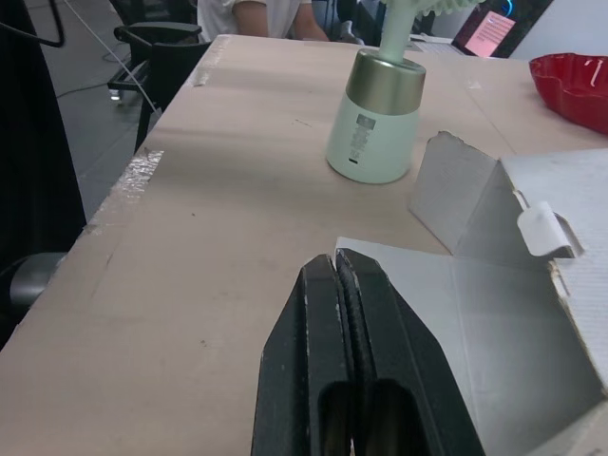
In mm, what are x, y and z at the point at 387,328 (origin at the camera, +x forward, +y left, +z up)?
(66, -14, -17)

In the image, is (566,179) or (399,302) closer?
(399,302)

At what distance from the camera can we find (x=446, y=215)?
0.899 feet

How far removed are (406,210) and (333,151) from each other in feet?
0.284

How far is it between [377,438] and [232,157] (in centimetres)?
32.3

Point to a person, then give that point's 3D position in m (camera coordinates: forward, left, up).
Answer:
[271,14], at (0.920, 0.087, 0.548)

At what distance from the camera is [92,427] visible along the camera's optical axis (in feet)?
0.539

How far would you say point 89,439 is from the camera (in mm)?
160

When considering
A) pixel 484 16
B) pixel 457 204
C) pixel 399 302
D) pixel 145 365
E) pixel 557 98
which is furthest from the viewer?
pixel 484 16

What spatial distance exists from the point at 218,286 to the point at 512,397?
0.576 feet

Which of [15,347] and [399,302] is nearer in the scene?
[399,302]

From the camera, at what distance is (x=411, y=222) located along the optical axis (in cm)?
30.1

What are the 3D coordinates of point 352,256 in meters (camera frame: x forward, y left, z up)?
(0.087, -0.011, -0.006)

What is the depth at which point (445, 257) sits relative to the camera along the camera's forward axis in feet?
0.883

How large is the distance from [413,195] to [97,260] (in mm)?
237

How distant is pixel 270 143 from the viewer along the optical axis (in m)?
0.380

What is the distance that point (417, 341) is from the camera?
0.217 ft

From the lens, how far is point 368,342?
6.4 centimetres
